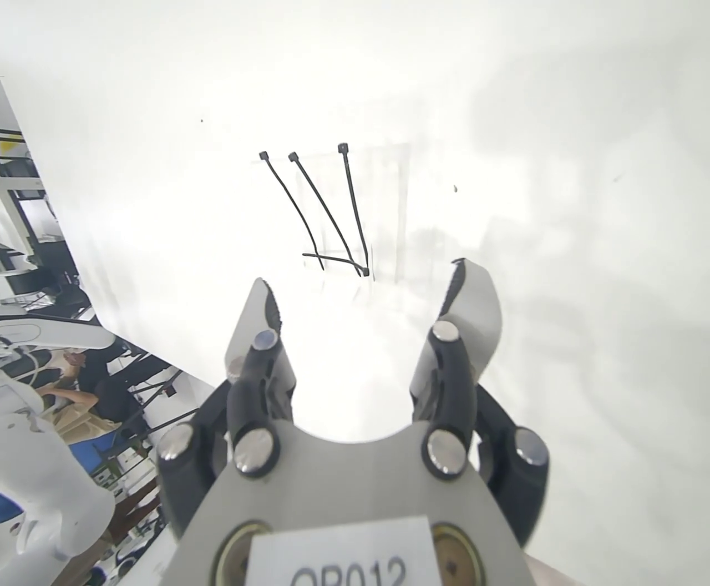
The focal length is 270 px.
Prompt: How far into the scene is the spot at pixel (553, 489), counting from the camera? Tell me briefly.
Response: Approximately 17.6cm.

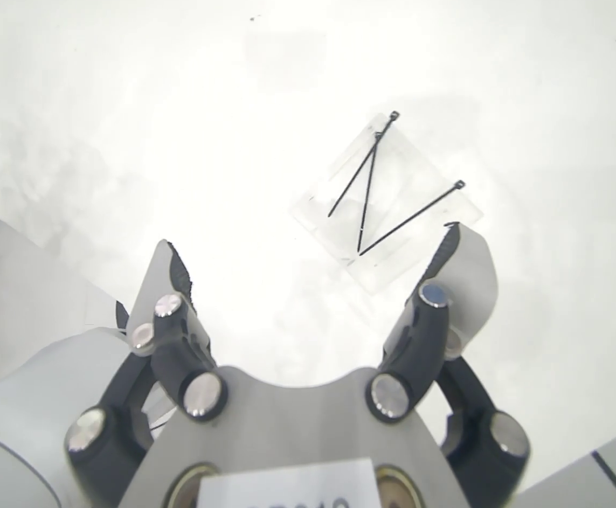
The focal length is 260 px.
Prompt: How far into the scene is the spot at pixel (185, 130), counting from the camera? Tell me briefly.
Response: Approximately 21.9cm.

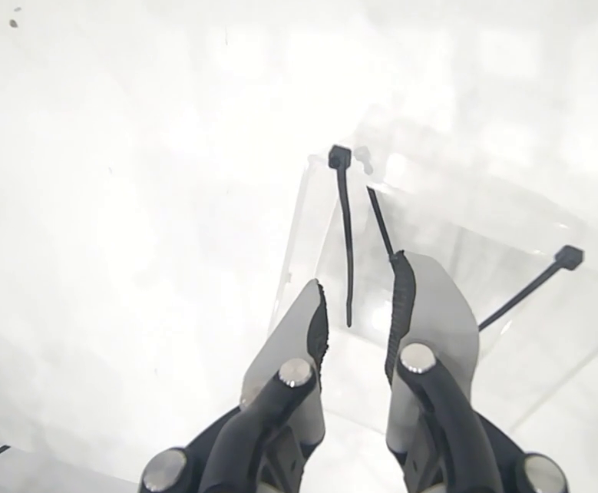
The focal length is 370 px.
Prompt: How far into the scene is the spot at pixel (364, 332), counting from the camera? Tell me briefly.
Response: Approximately 15.6cm.

